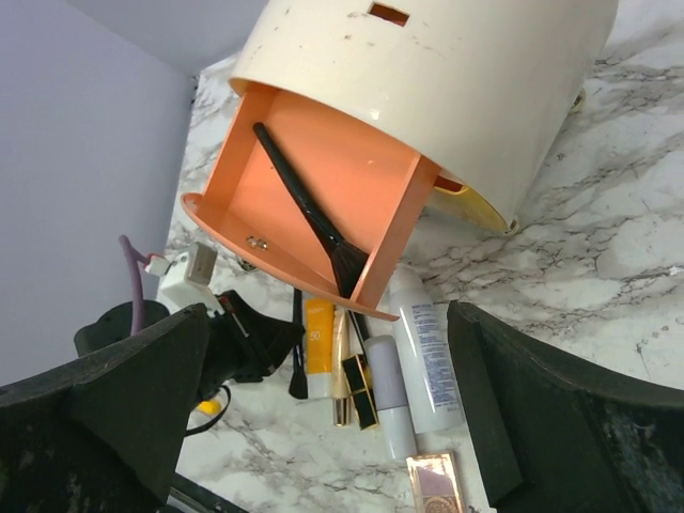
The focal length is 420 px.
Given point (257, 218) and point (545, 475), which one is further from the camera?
point (257, 218)

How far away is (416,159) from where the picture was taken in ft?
0.755

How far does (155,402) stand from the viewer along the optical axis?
4.25 inches

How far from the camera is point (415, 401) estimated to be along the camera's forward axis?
376mm

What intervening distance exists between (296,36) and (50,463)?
236 mm

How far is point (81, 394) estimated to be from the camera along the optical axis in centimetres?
7.8

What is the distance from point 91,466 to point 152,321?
270mm

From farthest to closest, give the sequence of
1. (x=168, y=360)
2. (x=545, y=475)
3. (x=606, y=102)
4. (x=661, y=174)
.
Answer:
1. (x=606, y=102)
2. (x=661, y=174)
3. (x=168, y=360)
4. (x=545, y=475)

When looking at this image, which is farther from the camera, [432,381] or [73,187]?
[73,187]

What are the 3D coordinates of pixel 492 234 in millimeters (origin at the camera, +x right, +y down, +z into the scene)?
(143, -24, 408)

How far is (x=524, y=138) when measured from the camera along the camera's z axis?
26.2 centimetres

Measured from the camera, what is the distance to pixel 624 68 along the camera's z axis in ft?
1.201

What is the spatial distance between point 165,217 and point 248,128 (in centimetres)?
53.8

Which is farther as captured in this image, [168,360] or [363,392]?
[363,392]

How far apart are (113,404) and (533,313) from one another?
356mm

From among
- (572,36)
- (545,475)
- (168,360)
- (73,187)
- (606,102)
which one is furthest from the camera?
(73,187)

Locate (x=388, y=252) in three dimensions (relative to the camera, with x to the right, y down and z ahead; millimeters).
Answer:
(25, -4, 247)

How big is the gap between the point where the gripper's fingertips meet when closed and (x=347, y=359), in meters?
0.313

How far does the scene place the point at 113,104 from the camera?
746mm

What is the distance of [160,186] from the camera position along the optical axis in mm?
814

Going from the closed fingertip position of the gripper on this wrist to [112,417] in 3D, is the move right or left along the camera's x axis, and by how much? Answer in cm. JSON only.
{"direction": "left", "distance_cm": 4.4}

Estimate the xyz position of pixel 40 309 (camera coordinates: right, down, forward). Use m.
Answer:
(-0.479, 0.078, 0.650)

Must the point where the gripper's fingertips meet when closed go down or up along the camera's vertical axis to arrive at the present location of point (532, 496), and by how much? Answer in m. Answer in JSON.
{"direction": "down", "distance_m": 0.031}

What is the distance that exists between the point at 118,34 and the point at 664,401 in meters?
0.938

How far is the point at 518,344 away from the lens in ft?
0.333

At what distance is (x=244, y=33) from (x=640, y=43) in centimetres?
60.3

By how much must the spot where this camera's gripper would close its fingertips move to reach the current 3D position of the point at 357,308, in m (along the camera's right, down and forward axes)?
(0.013, 0.008, 0.089)
